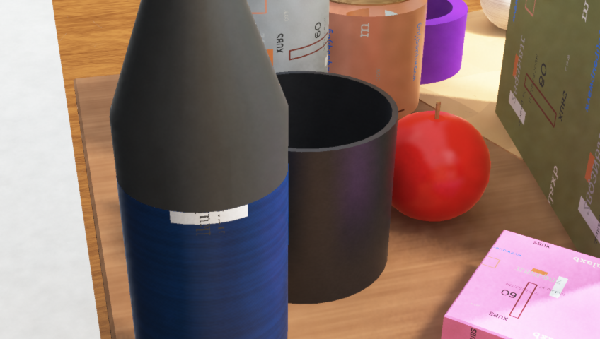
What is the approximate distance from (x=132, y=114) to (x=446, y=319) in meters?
0.174

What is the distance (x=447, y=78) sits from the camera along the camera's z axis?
0.646 meters

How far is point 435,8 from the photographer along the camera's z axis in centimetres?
68.1

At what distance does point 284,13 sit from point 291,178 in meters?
0.124

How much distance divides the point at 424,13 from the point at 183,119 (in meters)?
0.336

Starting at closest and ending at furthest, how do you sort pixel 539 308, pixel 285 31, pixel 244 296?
pixel 244 296 → pixel 539 308 → pixel 285 31

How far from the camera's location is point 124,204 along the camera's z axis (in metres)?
0.277

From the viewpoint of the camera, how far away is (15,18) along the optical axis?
331.1cm

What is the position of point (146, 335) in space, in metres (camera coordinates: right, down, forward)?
(-0.056, 0.061, 0.300)

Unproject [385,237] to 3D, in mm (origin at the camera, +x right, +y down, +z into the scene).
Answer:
(44, 35, 419)

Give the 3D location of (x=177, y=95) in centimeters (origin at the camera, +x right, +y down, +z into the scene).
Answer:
(-3.7, -2.2, 24.9)

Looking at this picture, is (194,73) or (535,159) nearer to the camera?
(194,73)

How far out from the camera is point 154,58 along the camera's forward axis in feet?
0.820

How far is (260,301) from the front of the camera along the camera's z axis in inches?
11.47

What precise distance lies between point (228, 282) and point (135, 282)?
3.7cm

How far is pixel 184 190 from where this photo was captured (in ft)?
0.851

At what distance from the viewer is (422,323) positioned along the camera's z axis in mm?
393

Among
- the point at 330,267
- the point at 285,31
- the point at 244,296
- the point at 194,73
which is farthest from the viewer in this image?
the point at 285,31

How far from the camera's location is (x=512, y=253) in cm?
39.7

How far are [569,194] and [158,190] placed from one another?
0.893 feet

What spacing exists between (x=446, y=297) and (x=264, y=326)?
0.140 m

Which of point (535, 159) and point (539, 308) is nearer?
point (539, 308)
